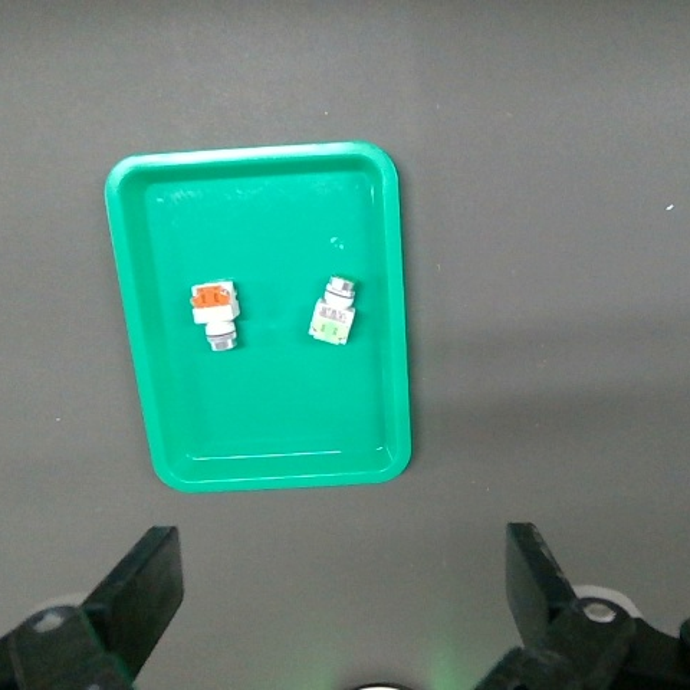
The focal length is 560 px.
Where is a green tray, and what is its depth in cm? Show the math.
Pixel: (285, 410)
Edges: (249, 148), (271, 488)
Apparent size = sqrt((271 - 249)^2 + (488 - 148)^2) = 341 px
True size: about 33.2 cm
Depth = focal length * true size / apparent size = 560 * 33.2 / 341 = 54.5 cm
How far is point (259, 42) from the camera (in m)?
0.491
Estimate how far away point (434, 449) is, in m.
0.594
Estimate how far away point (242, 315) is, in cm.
55.4
